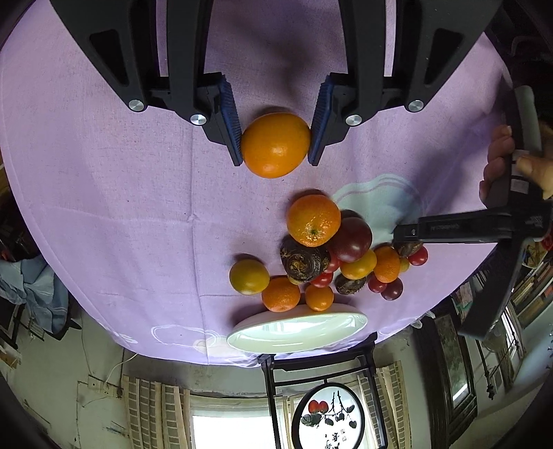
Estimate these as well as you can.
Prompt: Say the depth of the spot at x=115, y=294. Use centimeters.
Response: 24.4 cm

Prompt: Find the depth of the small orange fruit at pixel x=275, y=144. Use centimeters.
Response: 10.0 cm

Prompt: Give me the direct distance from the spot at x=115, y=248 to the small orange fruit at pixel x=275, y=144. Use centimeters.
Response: 20.8 cm

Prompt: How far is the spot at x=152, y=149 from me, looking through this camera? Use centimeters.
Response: 12.7 cm

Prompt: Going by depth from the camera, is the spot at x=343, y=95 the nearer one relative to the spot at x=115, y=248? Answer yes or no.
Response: yes

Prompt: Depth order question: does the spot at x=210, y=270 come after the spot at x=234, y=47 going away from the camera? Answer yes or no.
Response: yes

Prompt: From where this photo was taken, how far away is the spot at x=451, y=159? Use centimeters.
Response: 15.9 cm

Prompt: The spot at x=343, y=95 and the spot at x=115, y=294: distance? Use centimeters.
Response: 36.7 cm

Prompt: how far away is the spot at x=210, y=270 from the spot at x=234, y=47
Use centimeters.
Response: 21.4 cm

